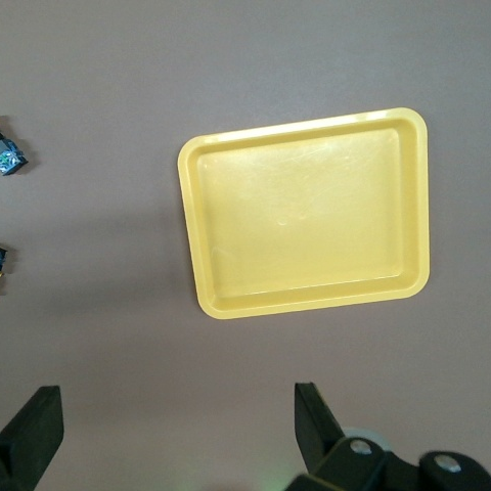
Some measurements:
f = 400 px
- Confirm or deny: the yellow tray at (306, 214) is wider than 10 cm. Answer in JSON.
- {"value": true}
